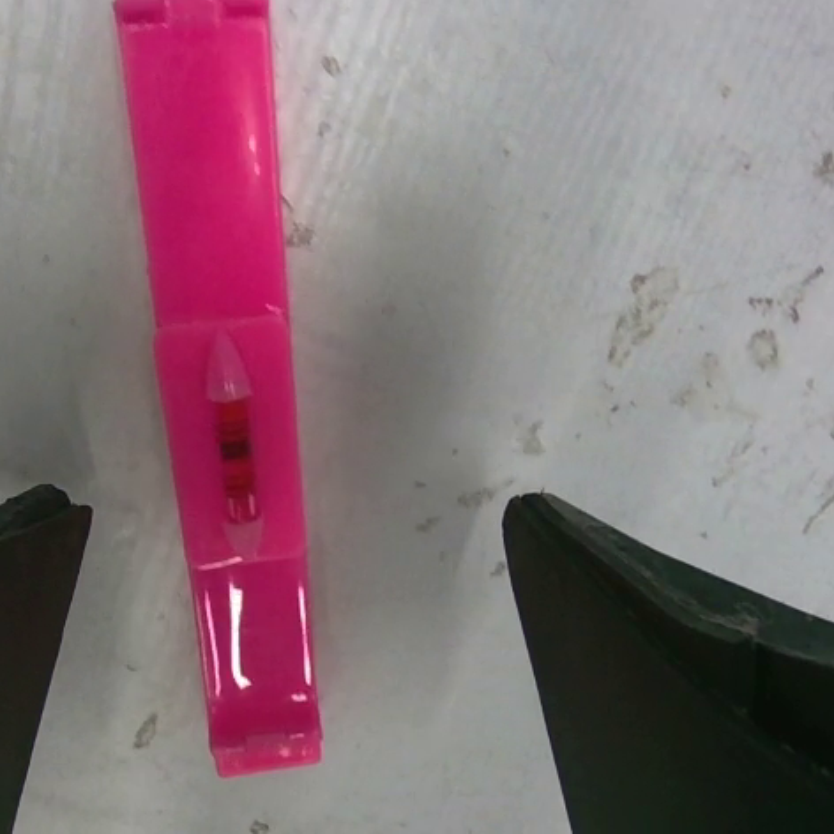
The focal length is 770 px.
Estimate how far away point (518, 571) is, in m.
0.141
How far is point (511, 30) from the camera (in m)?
0.138
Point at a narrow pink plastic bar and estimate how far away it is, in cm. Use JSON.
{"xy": [193, 29], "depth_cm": 12.5}
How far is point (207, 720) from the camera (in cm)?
17.1
